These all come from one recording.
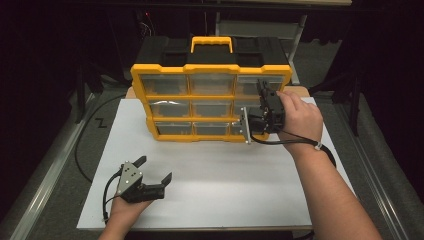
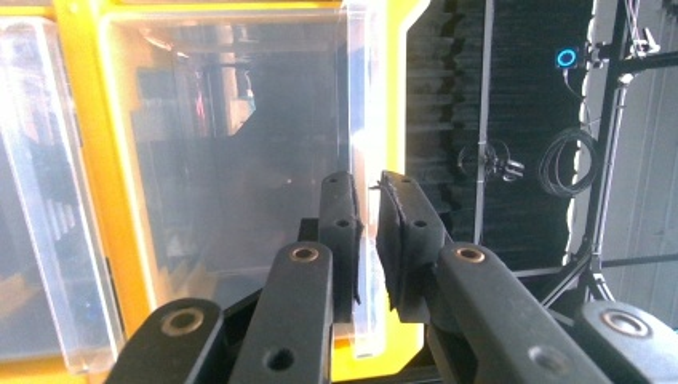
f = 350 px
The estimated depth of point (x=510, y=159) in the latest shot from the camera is 2.06m.
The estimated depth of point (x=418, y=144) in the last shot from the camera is 2.04m.
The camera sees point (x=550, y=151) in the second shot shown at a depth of 1.24m.
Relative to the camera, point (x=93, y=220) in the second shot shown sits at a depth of 0.09m.
